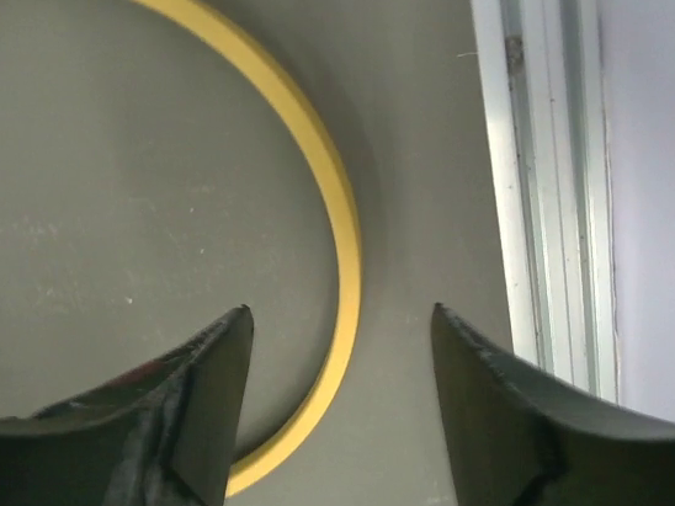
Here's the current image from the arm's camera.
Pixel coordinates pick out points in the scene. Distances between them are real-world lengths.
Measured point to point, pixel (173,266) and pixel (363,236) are 9 cm apart.
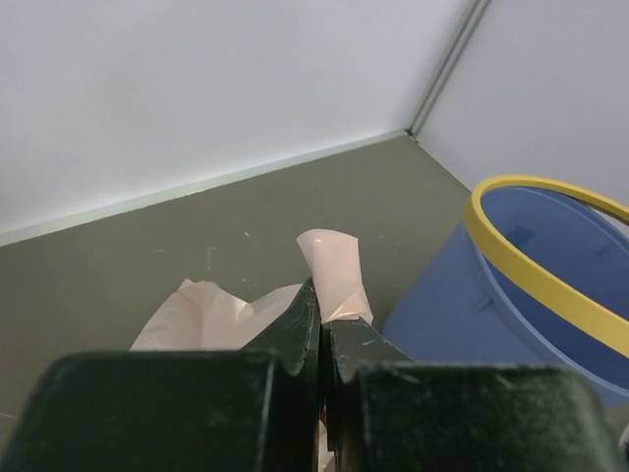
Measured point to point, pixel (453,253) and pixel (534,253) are 17 cm apart.
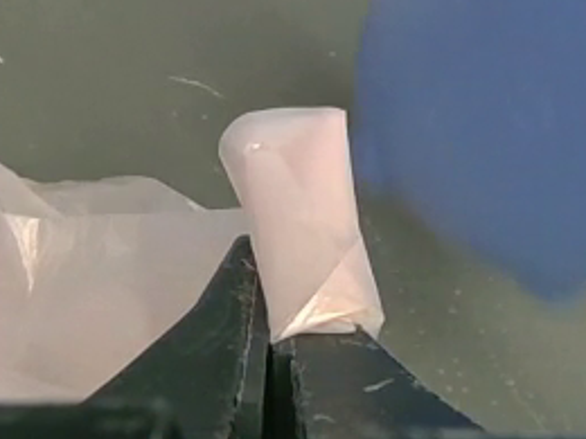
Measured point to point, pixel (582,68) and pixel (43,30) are 38 cm apart.
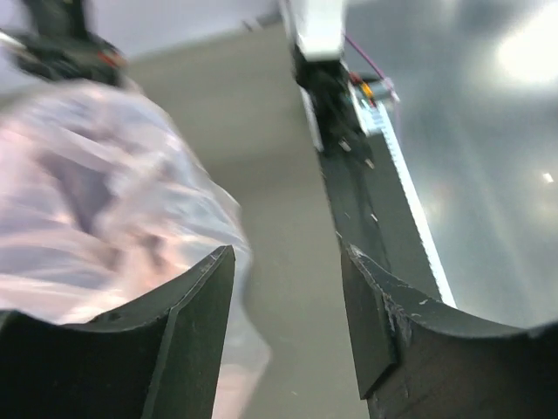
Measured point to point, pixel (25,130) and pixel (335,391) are 45 cm apart.
